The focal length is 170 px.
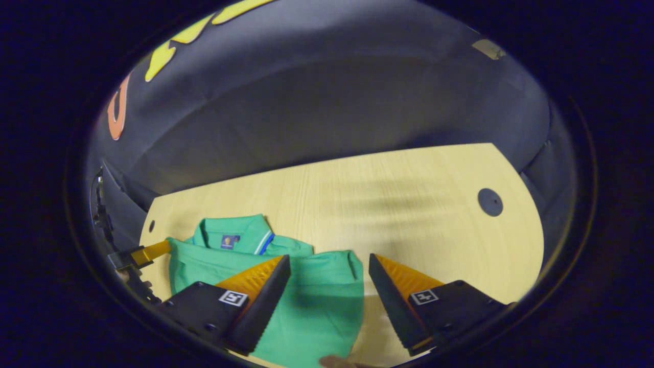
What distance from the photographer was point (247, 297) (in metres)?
0.063

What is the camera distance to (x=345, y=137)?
10.03 inches

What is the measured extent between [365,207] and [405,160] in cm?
12.3

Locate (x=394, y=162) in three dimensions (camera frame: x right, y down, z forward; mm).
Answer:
(111, -50, 256)

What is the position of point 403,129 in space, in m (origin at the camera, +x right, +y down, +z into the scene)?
(0.126, -0.112, 0.238)

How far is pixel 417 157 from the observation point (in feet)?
0.828

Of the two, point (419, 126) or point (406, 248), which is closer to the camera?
point (406, 248)

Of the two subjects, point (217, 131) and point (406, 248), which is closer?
point (406, 248)

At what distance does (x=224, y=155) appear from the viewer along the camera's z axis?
26.7 centimetres

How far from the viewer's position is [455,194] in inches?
7.37

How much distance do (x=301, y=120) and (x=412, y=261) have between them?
0.256 m

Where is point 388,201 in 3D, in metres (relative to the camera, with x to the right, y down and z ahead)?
(0.081, 0.020, 0.209)

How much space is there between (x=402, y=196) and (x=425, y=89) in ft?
0.617

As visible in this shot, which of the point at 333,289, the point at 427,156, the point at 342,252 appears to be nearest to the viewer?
the point at 333,289

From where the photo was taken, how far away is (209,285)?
0.061m

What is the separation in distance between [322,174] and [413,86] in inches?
8.51

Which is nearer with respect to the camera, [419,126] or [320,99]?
[320,99]

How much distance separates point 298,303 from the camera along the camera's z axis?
0.135 meters

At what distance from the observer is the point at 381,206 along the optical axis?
20.6cm

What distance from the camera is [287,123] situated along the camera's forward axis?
8.92 inches

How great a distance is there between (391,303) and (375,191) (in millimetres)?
174

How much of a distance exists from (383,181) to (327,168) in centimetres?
9.7

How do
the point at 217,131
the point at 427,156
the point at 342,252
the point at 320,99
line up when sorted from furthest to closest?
the point at 427,156 > the point at 217,131 > the point at 320,99 > the point at 342,252
